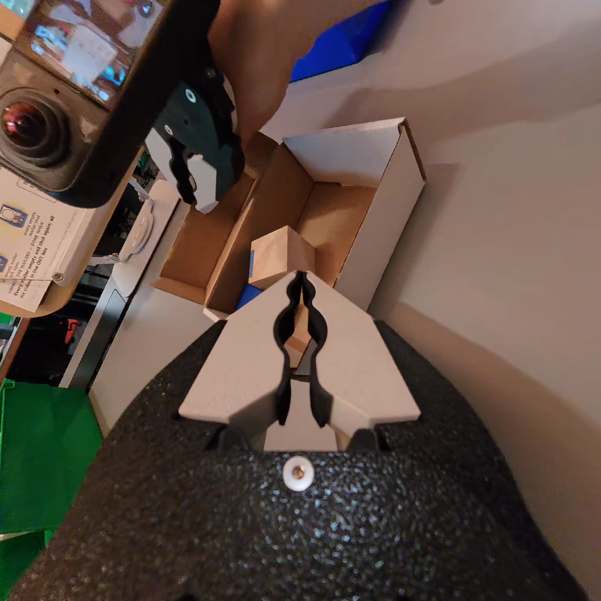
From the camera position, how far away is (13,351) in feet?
4.135

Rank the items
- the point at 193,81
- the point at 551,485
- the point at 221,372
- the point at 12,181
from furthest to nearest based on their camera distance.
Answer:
the point at 12,181 > the point at 193,81 > the point at 551,485 > the point at 221,372

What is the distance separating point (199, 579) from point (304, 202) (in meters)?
0.240

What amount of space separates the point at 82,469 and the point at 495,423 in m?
0.414

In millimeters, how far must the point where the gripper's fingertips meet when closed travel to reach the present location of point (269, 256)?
50

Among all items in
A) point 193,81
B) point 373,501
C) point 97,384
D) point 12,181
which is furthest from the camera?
point 97,384

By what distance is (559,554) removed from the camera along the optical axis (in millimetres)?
100

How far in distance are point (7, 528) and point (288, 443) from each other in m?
0.251

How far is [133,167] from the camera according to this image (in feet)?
1.173

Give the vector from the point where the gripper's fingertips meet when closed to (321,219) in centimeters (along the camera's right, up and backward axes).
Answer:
(1.9, 5.8, -7.2)

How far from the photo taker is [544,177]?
0.448 ft

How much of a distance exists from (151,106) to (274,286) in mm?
95

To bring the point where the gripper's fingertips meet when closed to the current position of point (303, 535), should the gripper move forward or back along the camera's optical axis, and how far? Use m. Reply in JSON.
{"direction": "back", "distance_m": 0.110}

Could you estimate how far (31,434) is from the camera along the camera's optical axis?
308 mm

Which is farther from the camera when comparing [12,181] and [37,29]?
[12,181]

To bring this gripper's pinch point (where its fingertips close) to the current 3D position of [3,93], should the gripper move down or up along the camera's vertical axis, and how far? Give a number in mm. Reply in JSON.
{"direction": "up", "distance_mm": 59}

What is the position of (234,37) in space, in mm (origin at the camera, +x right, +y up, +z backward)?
(-37, 150, -143)

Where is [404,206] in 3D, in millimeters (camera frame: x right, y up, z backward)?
(67, 61, -162)

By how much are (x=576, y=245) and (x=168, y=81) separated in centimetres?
20.4

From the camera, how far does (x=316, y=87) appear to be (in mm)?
287

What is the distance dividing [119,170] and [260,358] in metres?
0.110

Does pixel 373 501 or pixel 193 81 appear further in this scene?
pixel 193 81

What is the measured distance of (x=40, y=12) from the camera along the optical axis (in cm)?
8.6

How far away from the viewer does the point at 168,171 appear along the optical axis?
0.702ft

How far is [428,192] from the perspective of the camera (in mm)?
174

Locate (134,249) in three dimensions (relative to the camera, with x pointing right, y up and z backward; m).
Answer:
(-0.321, 0.098, -0.487)
